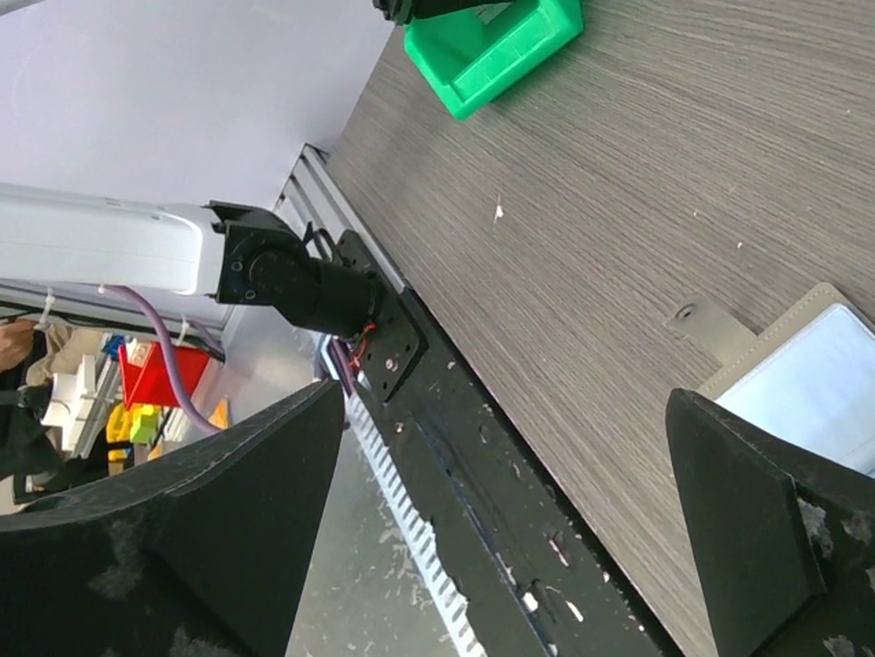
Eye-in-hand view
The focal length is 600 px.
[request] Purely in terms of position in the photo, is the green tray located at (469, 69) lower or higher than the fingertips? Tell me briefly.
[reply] In the photo, the green tray located at (469, 69) appears higher than the fingertips.
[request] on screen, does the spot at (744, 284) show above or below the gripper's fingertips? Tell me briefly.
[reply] In the picture, the spot at (744, 284) is above the gripper's fingertips.
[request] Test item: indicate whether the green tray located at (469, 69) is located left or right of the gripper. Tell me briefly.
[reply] Left, as far as I can tell.
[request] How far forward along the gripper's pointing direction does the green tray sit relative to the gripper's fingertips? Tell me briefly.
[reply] About 346 millimetres.
